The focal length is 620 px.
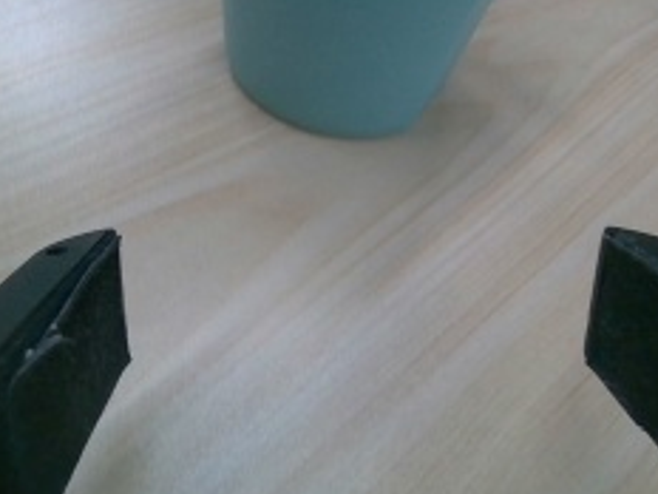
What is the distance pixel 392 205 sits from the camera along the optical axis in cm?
16.7

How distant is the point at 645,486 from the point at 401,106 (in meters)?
0.11

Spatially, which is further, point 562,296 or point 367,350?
point 562,296

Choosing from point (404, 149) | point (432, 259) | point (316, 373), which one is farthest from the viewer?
point (404, 149)

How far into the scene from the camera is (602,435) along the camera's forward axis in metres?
0.14

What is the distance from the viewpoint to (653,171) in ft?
0.65

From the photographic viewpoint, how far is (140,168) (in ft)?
0.51

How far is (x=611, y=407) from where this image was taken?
146mm

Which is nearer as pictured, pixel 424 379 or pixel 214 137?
pixel 424 379

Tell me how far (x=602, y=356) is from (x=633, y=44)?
18.9cm

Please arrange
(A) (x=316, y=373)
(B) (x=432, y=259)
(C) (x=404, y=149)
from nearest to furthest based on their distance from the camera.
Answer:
1. (A) (x=316, y=373)
2. (B) (x=432, y=259)
3. (C) (x=404, y=149)

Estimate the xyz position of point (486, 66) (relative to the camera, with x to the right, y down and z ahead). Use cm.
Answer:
(5.4, -6.2, 21.2)

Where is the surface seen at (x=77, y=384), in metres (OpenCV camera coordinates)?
(-0.032, 0.018, 0.078)

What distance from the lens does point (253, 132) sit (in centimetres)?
17.2

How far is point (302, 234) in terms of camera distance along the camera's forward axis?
0.15m

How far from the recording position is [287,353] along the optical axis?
5.38 inches

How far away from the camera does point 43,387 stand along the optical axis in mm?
69

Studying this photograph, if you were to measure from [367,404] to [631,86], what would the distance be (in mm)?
161

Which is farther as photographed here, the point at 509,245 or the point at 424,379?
the point at 509,245

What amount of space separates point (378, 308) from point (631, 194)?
3.70 inches

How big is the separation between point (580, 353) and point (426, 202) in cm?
5.4

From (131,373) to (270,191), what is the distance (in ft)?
0.19

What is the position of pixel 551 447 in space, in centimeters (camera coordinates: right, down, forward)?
(4.8, 4.3, 13.7)
